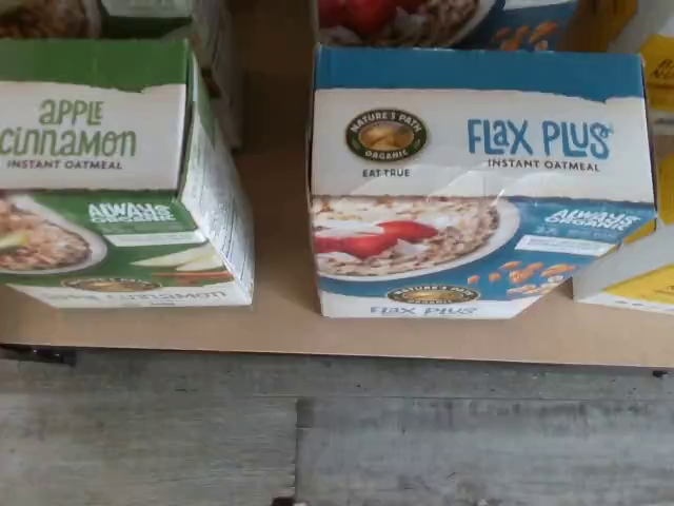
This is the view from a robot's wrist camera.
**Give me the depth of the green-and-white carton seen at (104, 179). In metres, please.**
0.224

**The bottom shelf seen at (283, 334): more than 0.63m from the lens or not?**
No

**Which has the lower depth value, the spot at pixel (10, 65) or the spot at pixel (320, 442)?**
spot at pixel (10, 65)

